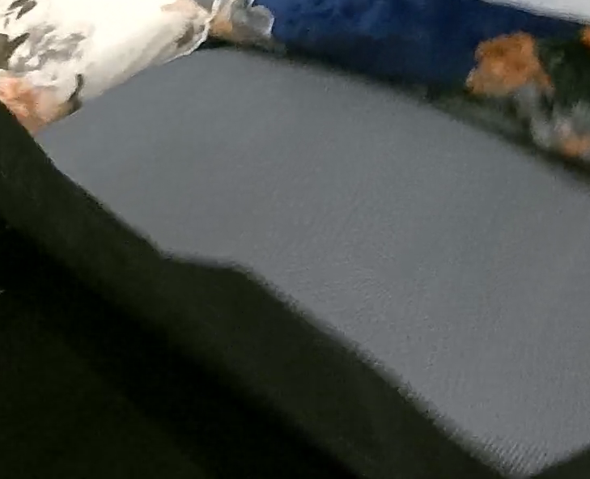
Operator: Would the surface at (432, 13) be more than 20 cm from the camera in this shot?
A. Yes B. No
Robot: A.
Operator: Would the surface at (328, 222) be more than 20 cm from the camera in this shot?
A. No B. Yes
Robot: B.
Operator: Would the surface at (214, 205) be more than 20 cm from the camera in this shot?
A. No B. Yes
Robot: B.
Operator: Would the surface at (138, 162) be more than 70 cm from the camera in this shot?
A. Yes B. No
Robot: B.
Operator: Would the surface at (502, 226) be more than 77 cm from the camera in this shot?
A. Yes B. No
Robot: B.
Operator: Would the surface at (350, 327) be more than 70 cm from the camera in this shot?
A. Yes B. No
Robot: B.
